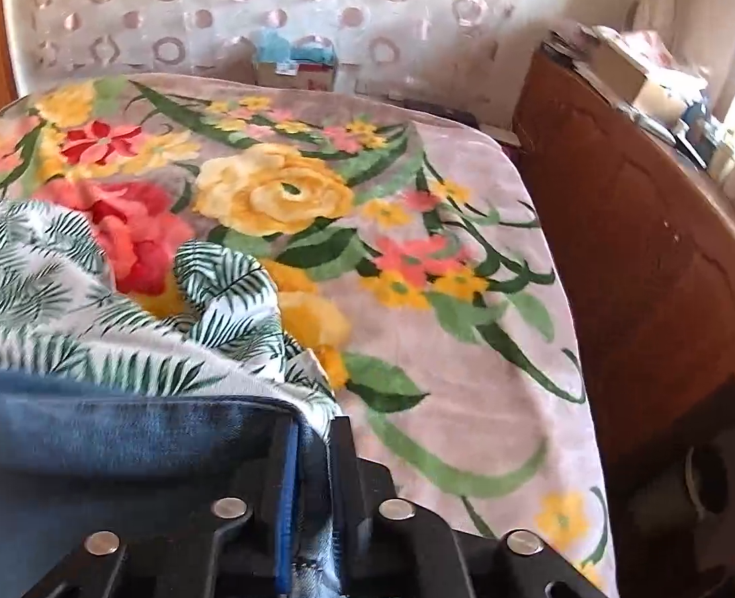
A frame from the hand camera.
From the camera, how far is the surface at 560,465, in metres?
0.465

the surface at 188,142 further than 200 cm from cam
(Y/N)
N

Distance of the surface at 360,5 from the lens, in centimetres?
144.3

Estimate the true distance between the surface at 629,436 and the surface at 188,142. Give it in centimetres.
131.8

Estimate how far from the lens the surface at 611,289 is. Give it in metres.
1.148

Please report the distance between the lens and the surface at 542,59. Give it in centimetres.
153.0

